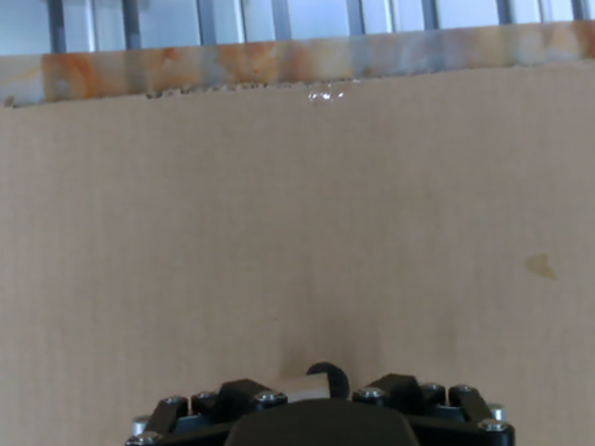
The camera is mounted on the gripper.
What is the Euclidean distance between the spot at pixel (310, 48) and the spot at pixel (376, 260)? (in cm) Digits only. 11.8
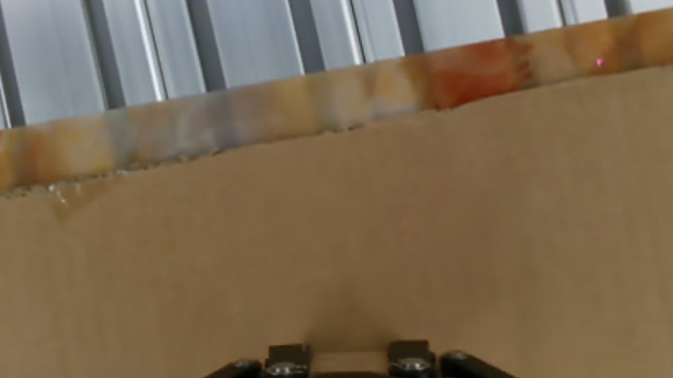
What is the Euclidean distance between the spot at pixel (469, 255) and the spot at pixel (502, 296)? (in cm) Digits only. 2.0
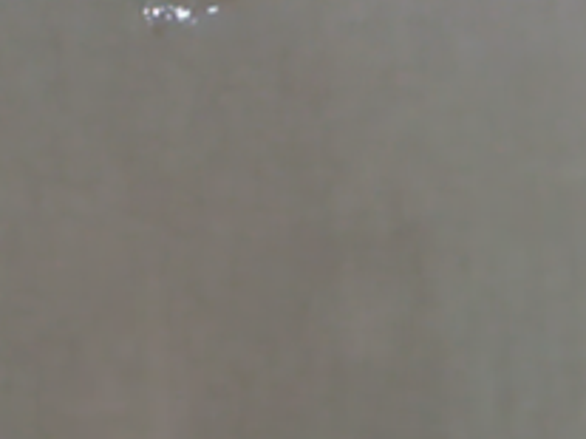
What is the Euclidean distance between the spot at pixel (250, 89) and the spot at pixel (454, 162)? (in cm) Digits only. 5.1
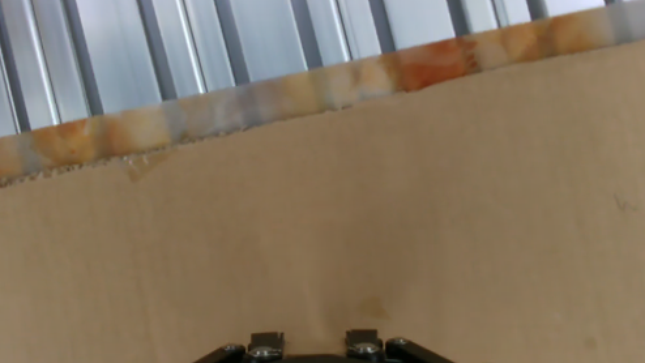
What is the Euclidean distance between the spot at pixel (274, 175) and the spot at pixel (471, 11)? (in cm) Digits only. 13.6
